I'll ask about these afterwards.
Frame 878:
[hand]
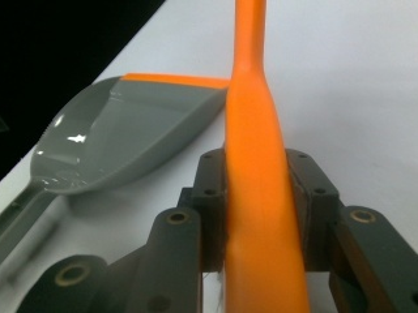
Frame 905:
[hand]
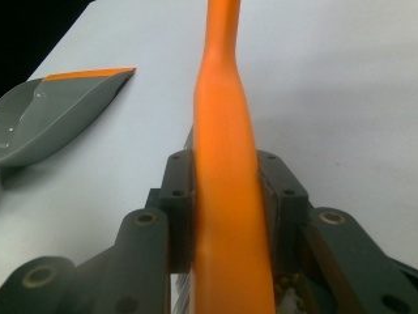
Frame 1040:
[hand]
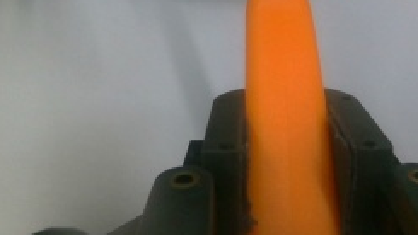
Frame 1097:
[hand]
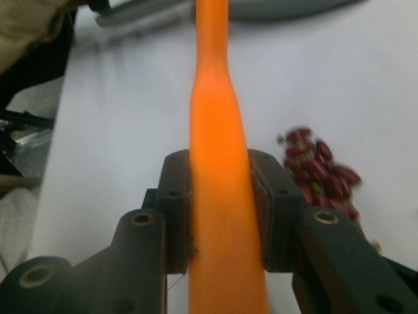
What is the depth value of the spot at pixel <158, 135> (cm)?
22.1 cm
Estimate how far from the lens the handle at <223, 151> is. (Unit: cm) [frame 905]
9.0 cm
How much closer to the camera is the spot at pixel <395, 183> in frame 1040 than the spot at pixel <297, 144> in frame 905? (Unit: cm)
8.5 cm
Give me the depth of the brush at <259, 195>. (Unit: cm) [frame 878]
8.2 cm
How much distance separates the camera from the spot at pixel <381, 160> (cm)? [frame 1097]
16.4 cm
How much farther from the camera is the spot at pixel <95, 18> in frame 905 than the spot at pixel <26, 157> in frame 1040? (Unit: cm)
21.7 cm
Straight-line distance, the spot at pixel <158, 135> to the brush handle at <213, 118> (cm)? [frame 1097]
13.4 cm
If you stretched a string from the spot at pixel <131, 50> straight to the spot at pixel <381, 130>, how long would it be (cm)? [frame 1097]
25.6 cm
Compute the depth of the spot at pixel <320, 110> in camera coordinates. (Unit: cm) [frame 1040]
8.8 cm
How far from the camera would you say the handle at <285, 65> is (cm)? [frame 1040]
8.9 cm
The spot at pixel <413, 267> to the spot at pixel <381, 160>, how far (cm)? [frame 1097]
5.8 cm
